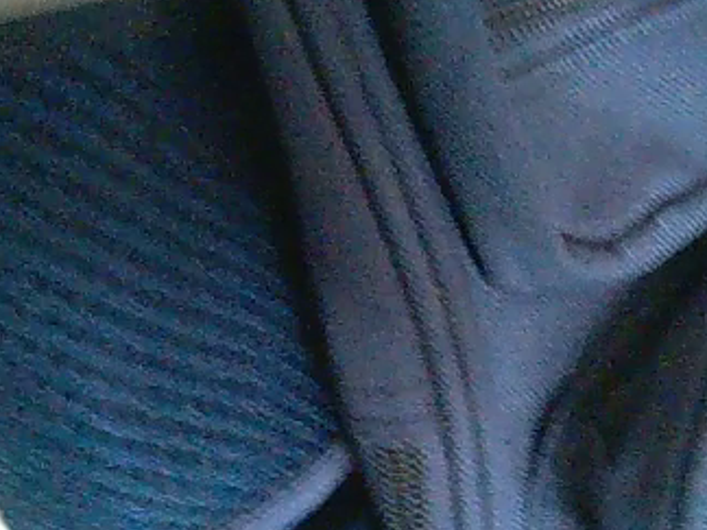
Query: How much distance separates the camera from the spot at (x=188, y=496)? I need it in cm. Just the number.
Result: 10.3
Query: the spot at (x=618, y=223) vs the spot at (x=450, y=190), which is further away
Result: spot at (x=618, y=223)
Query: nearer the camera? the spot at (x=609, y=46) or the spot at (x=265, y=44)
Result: spot at (x=265, y=44)
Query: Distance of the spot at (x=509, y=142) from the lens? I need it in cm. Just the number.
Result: 11.2
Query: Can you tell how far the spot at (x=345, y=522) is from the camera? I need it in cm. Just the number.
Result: 12.8
